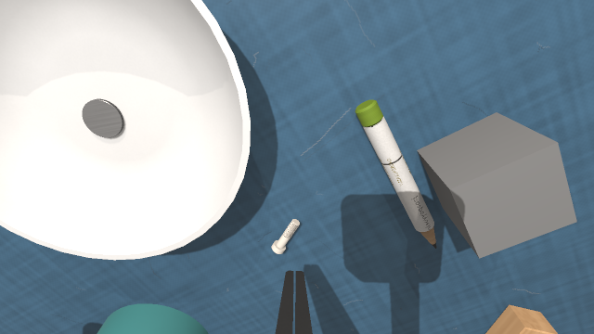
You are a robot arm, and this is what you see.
Prompt: How far to go forward till I'm level with the bowl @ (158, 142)?
Options: 0.029 metres | 0.129 metres | 0.061 metres
Response: 0.029 metres

Prompt: how much left or right till im lined up with pixel (269, 264)
Response: left by 0.016 metres

Prompt: What does the arm have to do, in the gripper's frame, to bring its fingertips to the coin?
Options: left by 0.091 metres / up by 0.071 metres / forward by 0.027 metres | right by 0.091 metres / down by 0.071 metres / forward by 0.027 metres | right by 0.091 metres / up by 0.071 metres / forward by 0.027 metres | left by 0.091 metres / down by 0.071 metres / forward by 0.027 metres
Response: left by 0.091 metres / up by 0.071 metres / forward by 0.027 metres

Prompt: how far is the bolt in front of gripper along the direction its pointing
Options: 0.055 metres | 0.026 metres
Response: 0.026 metres

Prompt: depth from camera for the pen
Options: 0.032 metres | 0.054 metres | 0.090 metres | 0.150 metres
Response: 0.150 metres

Prompt: What left/right and up/down correction puts the pen dead ahead of the jaws?
Options: left by 0.049 metres / up by 0.048 metres | left by 0.049 metres / down by 0.048 metres | right by 0.049 metres / up by 0.048 metres | right by 0.049 metres / down by 0.048 metres
Response: right by 0.049 metres / up by 0.048 metres

